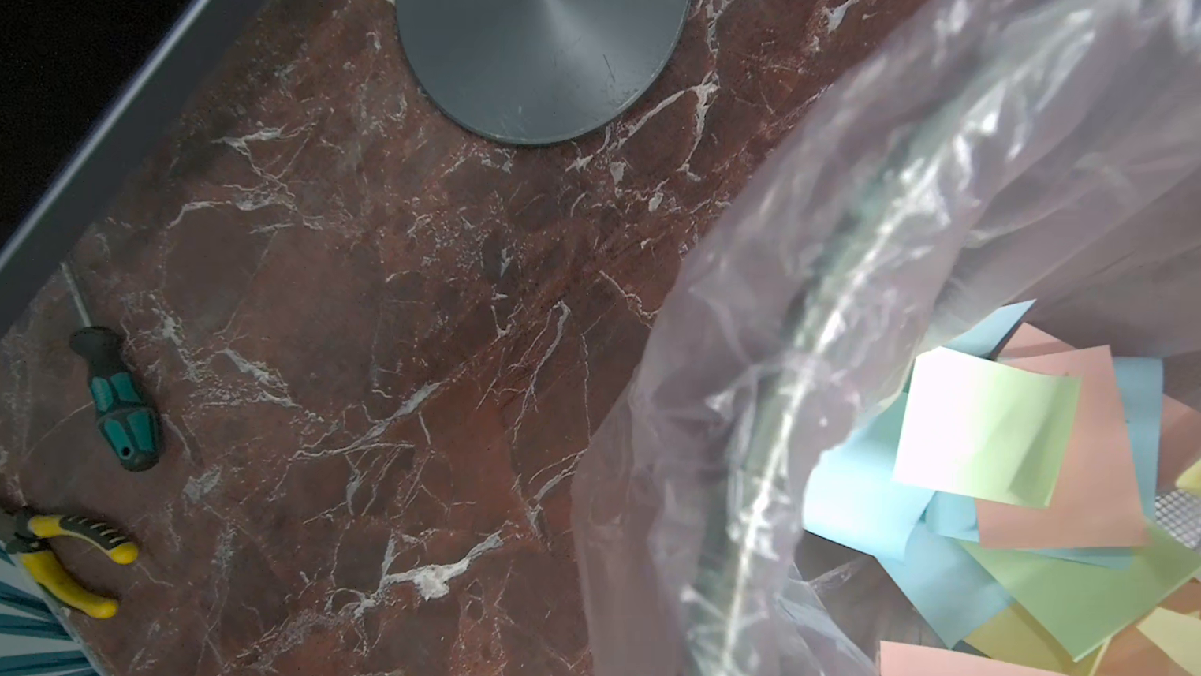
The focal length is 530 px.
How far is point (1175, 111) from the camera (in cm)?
7.9
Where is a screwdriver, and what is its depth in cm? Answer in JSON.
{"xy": [128, 424], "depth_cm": 35.6}
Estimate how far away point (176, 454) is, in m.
0.379
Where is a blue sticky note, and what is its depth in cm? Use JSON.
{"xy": [864, 510], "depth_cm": 23.4}
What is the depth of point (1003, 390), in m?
0.214
